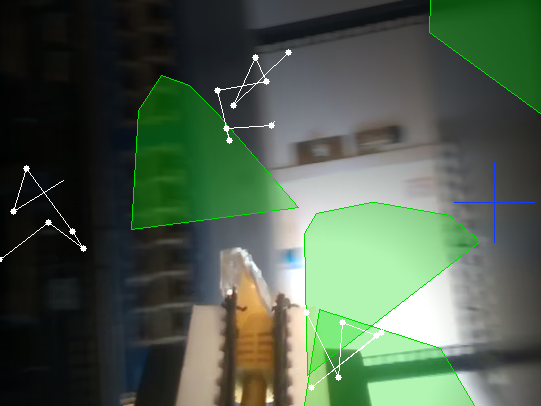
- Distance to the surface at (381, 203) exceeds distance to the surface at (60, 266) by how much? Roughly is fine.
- 5 ft.
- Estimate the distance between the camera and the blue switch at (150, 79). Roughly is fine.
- 1 ft.
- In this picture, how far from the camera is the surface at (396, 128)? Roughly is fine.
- 6 ft.
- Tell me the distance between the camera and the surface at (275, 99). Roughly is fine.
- 6 ft.
